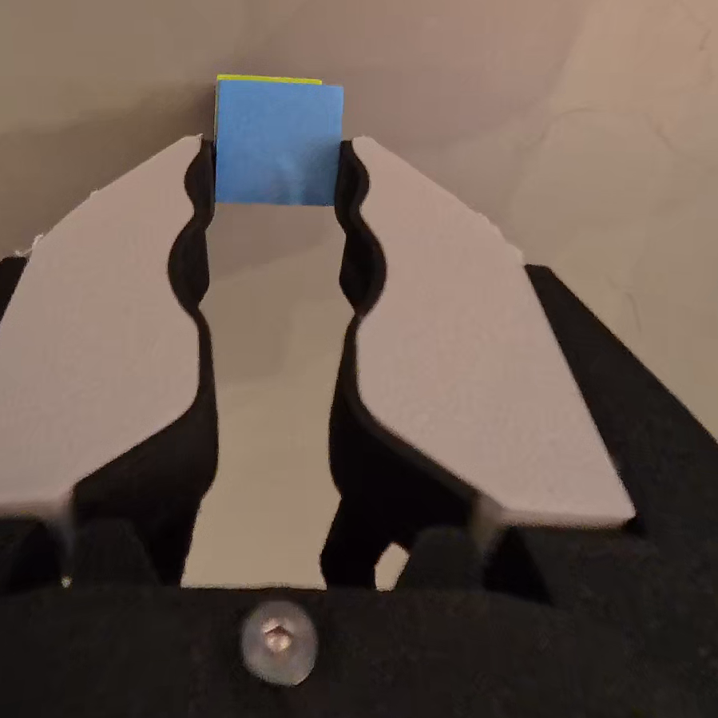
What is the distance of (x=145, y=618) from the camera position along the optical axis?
5.5 centimetres

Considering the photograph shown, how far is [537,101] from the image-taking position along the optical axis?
0.229 meters

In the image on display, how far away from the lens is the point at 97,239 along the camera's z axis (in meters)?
0.090

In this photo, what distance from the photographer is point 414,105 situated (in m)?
0.220

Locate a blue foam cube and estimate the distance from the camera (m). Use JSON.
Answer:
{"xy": [275, 144], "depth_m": 0.120}

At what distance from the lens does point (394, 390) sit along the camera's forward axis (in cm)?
7.8

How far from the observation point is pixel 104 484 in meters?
0.067

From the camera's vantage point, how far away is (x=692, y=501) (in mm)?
74

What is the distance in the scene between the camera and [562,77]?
227mm
